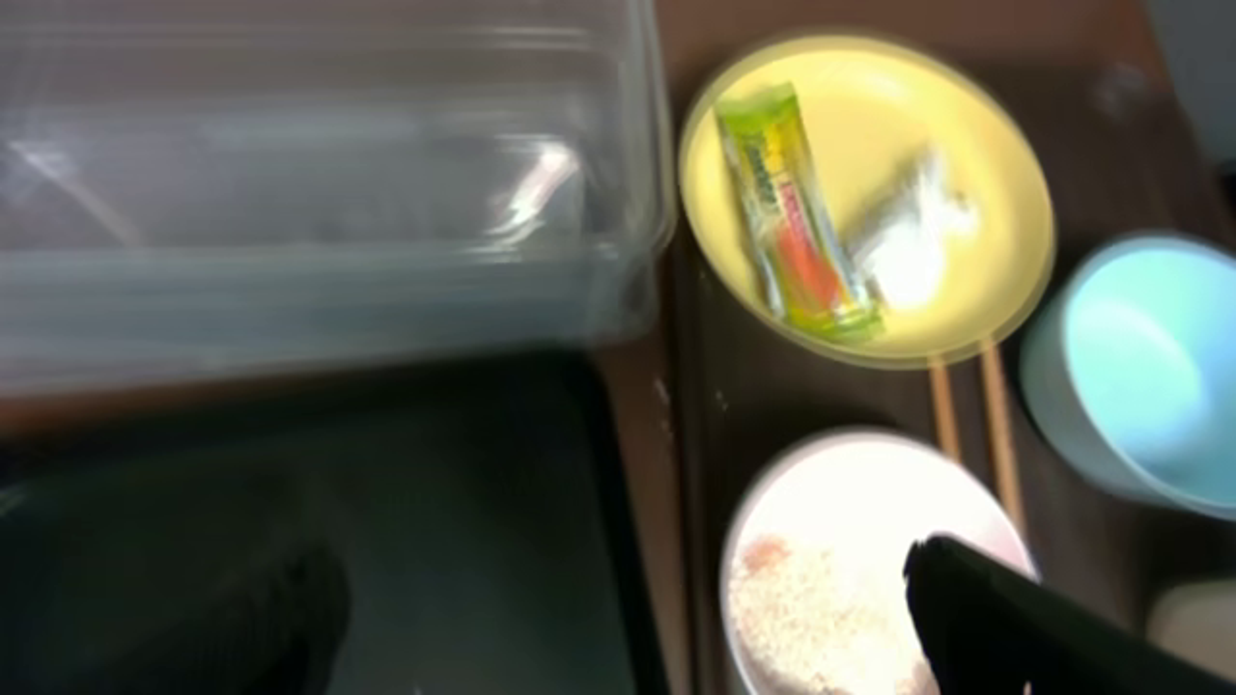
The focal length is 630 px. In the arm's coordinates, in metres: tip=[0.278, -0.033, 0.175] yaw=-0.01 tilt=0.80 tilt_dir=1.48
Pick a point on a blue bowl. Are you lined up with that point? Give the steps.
Blue bowl: pixel (1130, 338)
Going straight down, the gripper lands at: (579, 568)
Offset right in the picture ≈ 0.273 m
Offset up in the picture ≈ 0.112 m
Picture right, in the arm's axes = (cos(yaw), sin(yaw)) = (cos(-0.01), sin(-0.01)) = (1.000, -0.010)
Picture up, in the arm's axes = (-sin(yaw), cos(yaw)) = (0.010, 1.000)
Move = offset right × picture right + offset up × picture up = 0.273 × (1.000, -0.010) + 0.112 × (0.010, 1.000) = (0.274, 0.109) m
Target = tip + move = (0.278, -0.033) + (0.274, 0.109) = (0.552, 0.076) m
Distance to move = √(0.274² + 0.109²) = 0.295 m
Lined up (within 0.02 m)? 0.295 ≥ 0.02, so no
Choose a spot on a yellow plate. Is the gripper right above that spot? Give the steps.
Yellow plate: pixel (891, 105)
Going straight down, the gripper lands at: (579, 568)
Offset right in the picture ≈ 0.163 m
Offset up in the picture ≈ 0.243 m
Picture right, in the arm's axes = (cos(yaw), sin(yaw)) = (cos(-0.01), sin(-0.01)) = (1.000, -0.010)
Picture up, in the arm's axes = (-sin(yaw), cos(yaw)) = (0.010, 1.000)
Move = offset right × picture right + offset up × picture up = 0.163 × (1.000, -0.010) + 0.243 × (0.010, 1.000) = (0.165, 0.241) m
Target = tip + move = (0.278, -0.033) + (0.165, 0.241) = (0.443, 0.208) m
Distance to move = √(0.165² + 0.241²) = 0.292 m
Lined up (within 0.02 m)? 0.292 ≥ 0.02, so no
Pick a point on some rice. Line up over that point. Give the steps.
Rice: pixel (821, 618)
Going straight down, the gripper lands at: (579, 568)
Offset right in the picture ≈ 0.104 m
Offset up in the picture ≈ -0.019 m
Picture right, in the arm's axes = (cos(yaw), sin(yaw)) = (cos(-0.01), sin(-0.01)) = (1.000, -0.010)
Picture up, in the arm's axes = (-sin(yaw), cos(yaw)) = (0.010, 1.000)
Move = offset right × picture right + offset up × picture up = 0.104 × (1.000, -0.010) + (-0.019) × (0.010, 1.000) = (0.104, -0.020) m
Target = tip + move = (0.278, -0.033) + (0.104, -0.020) = (0.382, -0.053) m
Distance to move = √(0.104² + (-0.020)²) = 0.106 m
Already lined up (within 0.02 m)? 0.106 ≥ 0.02, so no
